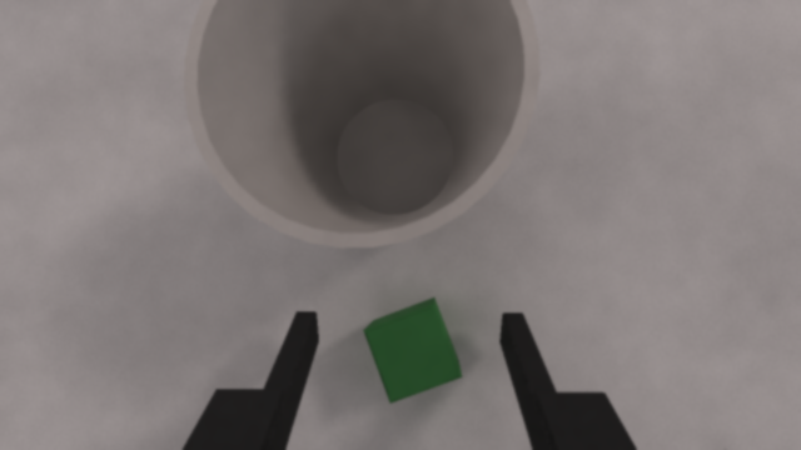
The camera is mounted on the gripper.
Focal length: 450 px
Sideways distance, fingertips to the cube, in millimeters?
right 1 mm
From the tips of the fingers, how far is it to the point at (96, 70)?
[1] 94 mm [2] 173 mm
[2] 173 mm
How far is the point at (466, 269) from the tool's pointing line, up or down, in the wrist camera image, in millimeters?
up 12 mm
